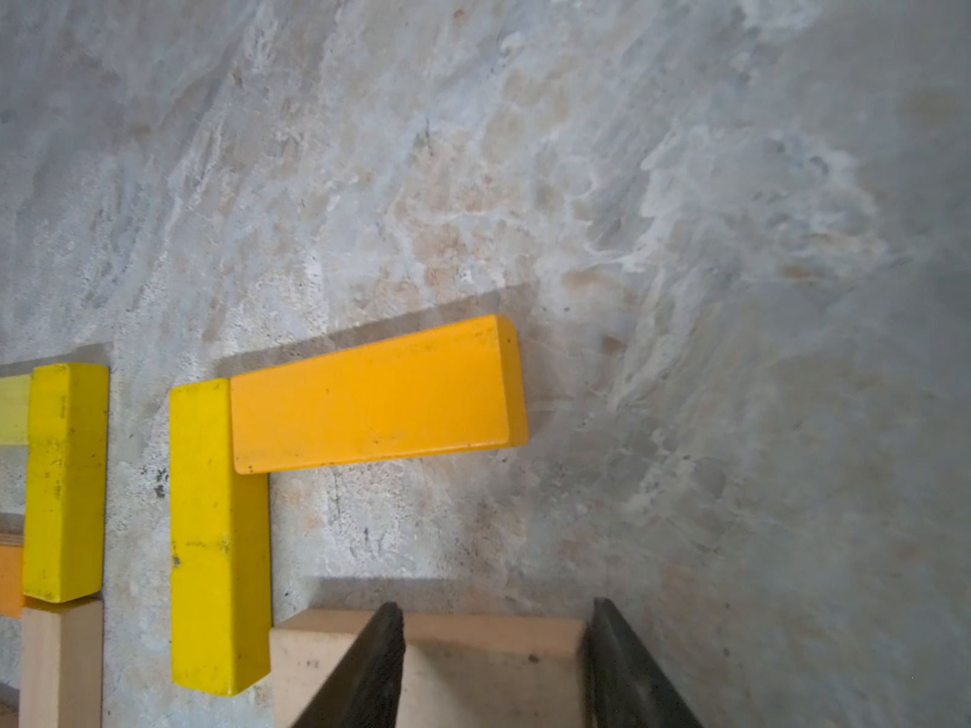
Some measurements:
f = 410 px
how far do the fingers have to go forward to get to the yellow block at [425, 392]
0.03 meters in the pointing direction.

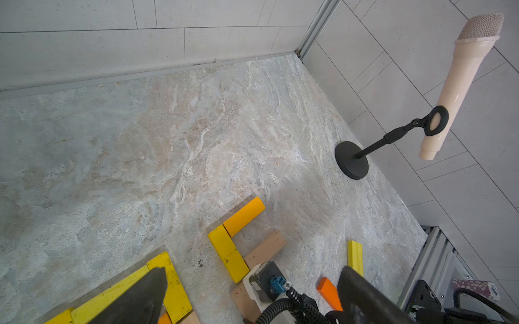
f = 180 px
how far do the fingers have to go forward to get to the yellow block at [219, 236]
0.17 meters in the pointing direction.

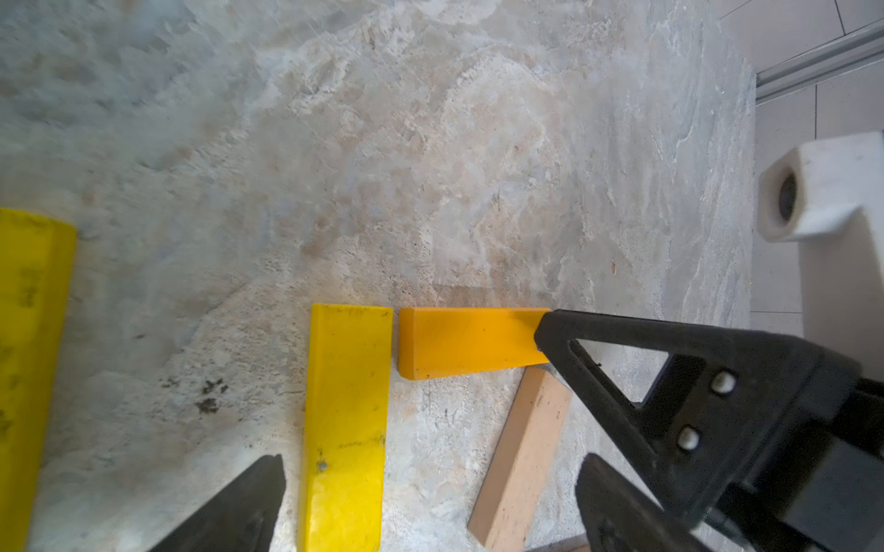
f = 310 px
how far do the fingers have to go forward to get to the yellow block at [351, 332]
0.03 meters in the pointing direction.

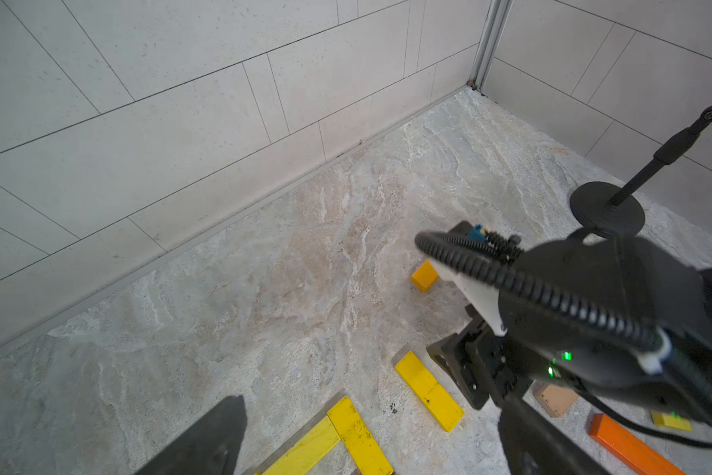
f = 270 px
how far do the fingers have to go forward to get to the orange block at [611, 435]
0.13 meters in the pointing direction.

